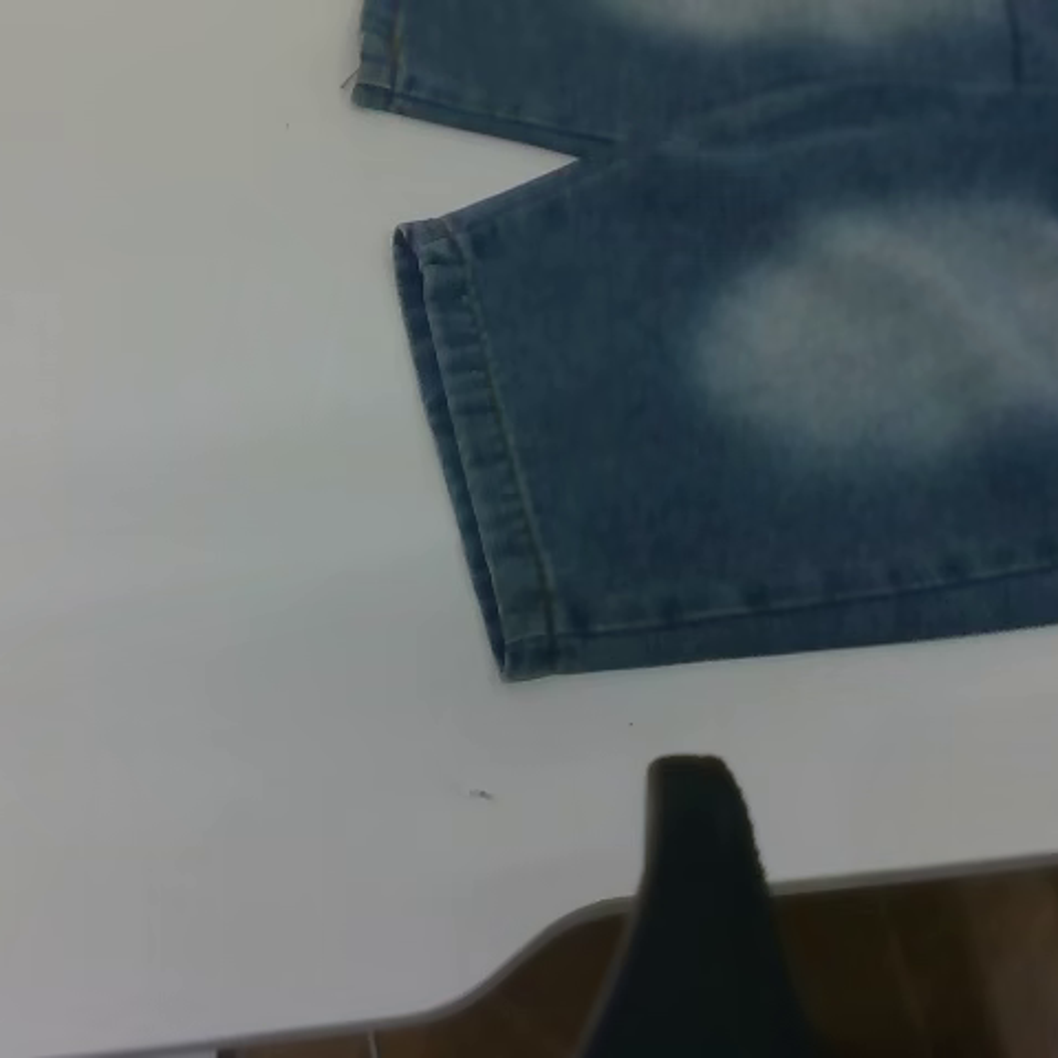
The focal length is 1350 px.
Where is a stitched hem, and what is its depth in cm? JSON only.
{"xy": [435, 292], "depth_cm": 46.0}
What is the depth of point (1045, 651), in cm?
40.3
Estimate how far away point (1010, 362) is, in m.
0.438
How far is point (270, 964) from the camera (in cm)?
37.0
